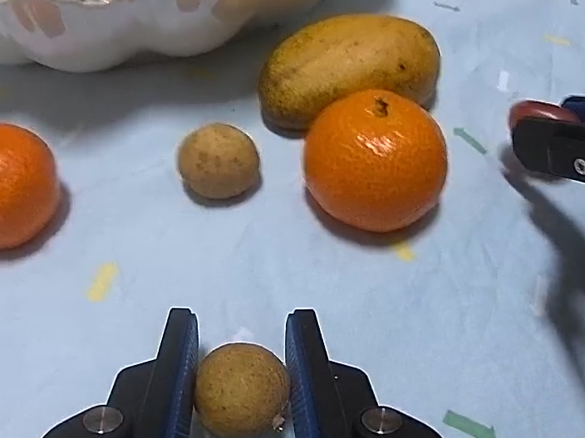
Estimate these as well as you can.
To make the small orange at (x=373, y=153) bump the small brown fruit at (x=239, y=378) by a sideways shove, should the shove go leftward or rightward, as the camera sees it?
a) leftward b) rightward
Answer: a)
To tow the small brown fruit at (x=239, y=378) over to the small orange at (x=373, y=153), which way should the robot drag it, right or left?
a) left b) right
Answer: b)
